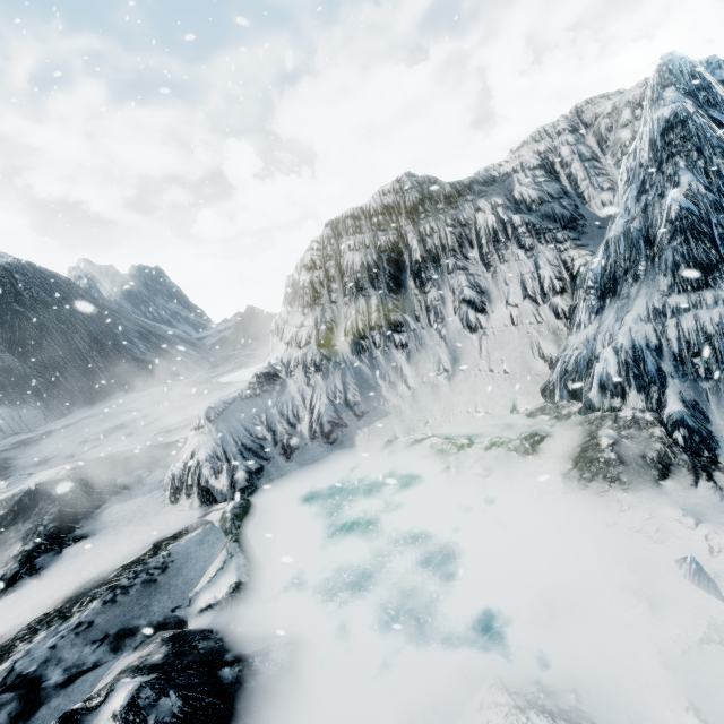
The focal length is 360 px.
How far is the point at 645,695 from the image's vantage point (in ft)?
7.11

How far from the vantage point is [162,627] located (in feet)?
11.2

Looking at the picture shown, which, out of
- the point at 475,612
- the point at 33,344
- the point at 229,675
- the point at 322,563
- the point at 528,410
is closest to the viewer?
the point at 229,675

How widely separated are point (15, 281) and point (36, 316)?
2951 millimetres

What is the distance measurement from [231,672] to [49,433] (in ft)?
57.7

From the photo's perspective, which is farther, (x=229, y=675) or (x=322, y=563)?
(x=322, y=563)

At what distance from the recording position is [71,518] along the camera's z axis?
617 centimetres

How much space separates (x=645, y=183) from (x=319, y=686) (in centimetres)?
847

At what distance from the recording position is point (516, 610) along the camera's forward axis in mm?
2902

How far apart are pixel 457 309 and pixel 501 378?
2.06 meters

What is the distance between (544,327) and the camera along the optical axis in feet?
23.1

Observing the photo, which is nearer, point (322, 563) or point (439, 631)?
point (439, 631)

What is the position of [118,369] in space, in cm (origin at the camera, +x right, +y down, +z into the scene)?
(-1555, 47, 2309)

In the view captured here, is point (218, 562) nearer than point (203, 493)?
Yes

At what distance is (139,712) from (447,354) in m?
6.57

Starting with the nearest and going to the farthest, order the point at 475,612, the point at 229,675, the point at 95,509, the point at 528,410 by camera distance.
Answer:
the point at 229,675 < the point at 475,612 < the point at 528,410 < the point at 95,509

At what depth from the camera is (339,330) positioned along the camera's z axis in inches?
335

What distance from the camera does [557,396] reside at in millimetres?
5676

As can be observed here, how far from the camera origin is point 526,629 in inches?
108

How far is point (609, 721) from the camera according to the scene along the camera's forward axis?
207 centimetres

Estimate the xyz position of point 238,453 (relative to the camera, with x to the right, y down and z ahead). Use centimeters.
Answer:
(-215, 158, 627)

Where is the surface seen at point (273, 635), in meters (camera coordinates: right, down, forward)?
(-0.79, 2.44, 3.23)

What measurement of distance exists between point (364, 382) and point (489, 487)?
3.66 metres
